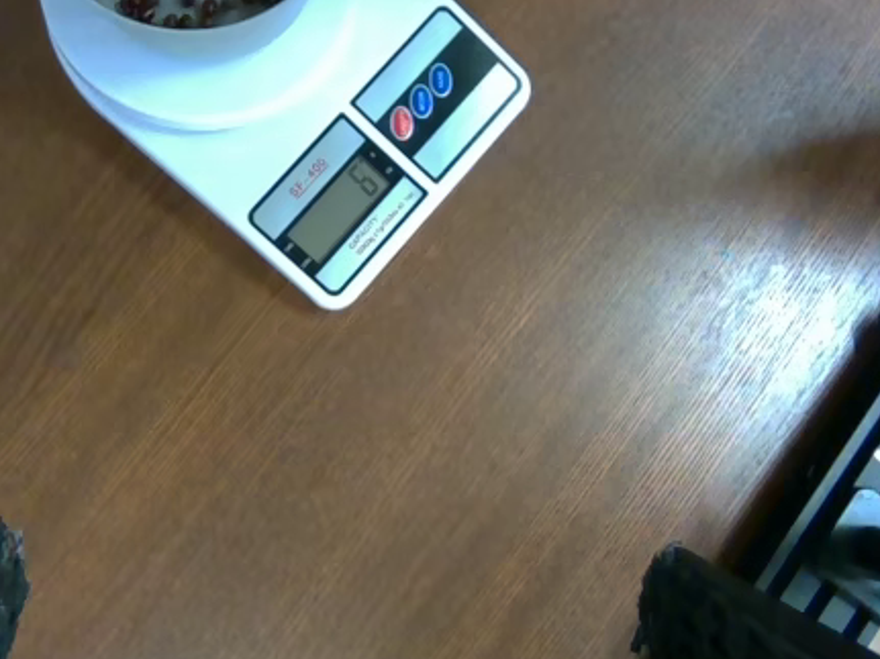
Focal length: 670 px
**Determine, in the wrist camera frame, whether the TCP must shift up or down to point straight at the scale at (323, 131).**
Direction: up.

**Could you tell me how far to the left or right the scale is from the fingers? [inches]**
0.4 inches to the left, more or less.

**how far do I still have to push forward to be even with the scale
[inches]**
9.8 inches forward.

